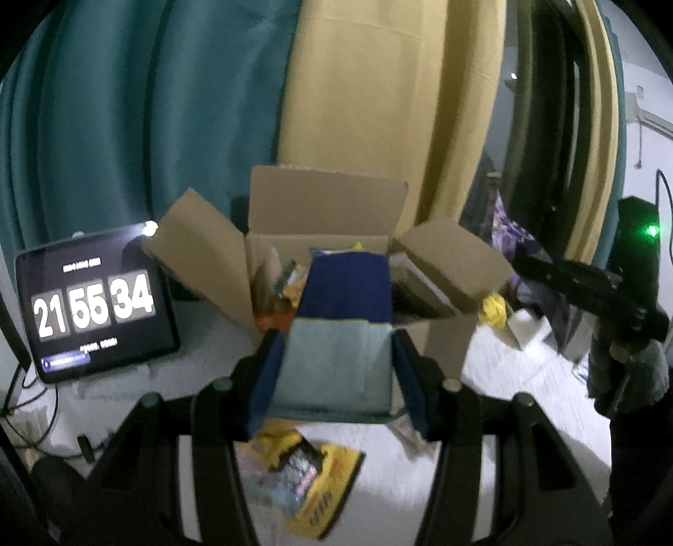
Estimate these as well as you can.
Prompt: If I'm looking through this camera, how far away is pixel (291, 71)?
[1] 6.5 inches [2] 11.0 inches
Response: [2]

Prompt: Figure out whether the yellow snack pack at (311, 483) or the open cardboard box at (320, 239) is nearer the camera.
[1] the yellow snack pack [2] the open cardboard box
Response: [1]

Prompt: the depth at the dark blue snack box at (345, 294)?
[1] 2.8 inches [2] 5.5 inches [3] 10.7 inches
Response: [2]

Prompt: Range to pixel (260, 387)?
[1] 3.3 inches [2] 1.9 inches
Response: [1]

Prompt: Roughly how far is the dark blue snack box at (345, 294) from the yellow snack pack at (311, 483) in the actual scene?
[1] 3.4 inches [2] 1.5 inches [3] 7.5 inches
Response: [3]

Prompt: What distance is pixel (449, 123) from the camera at?
[1] 105.7 inches [2] 28.8 inches [3] 55.1 inches [4] 15.0 inches
Response: [4]

Prompt: So how far is pixel (260, 387) from the open cardboard box at (320, 239)?
[1] 6.6 inches [2] 14.0 inches [3] 9.6 inches
Response: [2]

